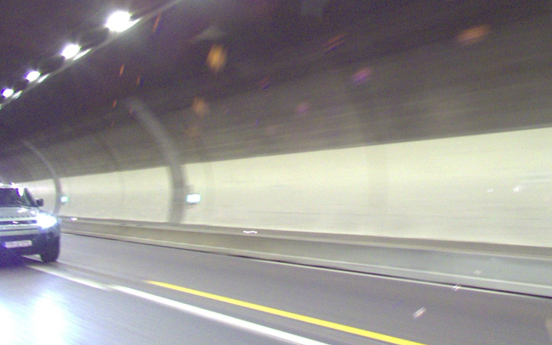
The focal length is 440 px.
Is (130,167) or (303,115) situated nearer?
(303,115)

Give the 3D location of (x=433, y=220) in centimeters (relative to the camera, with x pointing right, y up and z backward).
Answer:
(472, -138, -1276)

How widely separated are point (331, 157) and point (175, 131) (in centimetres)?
959

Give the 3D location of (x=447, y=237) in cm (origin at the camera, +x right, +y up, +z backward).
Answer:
(483, -178, -1197)

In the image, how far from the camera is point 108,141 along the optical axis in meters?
28.3

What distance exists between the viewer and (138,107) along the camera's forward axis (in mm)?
22825

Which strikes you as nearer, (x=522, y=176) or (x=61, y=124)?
(x=522, y=176)

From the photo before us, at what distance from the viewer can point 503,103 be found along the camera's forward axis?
36.5 ft

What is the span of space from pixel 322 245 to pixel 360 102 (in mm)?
6589

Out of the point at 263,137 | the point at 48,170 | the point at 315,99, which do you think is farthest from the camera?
the point at 48,170

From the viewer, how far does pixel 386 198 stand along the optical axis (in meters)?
14.2

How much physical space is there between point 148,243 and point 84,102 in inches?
568

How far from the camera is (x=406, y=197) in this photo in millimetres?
13673

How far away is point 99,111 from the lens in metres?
25.9

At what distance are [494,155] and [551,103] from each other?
6.32 ft

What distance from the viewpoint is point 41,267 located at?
9.93 meters

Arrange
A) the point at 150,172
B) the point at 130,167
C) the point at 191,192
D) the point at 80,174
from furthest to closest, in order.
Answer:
the point at 80,174
the point at 130,167
the point at 150,172
the point at 191,192

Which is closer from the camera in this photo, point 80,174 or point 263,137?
point 263,137

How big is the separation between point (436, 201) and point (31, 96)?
24.8 m

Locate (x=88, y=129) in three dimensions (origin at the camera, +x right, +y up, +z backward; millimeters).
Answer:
(-11264, 2530, -28632)

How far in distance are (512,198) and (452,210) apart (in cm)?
173

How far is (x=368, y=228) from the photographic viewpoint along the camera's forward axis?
14.4m

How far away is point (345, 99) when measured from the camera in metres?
14.5
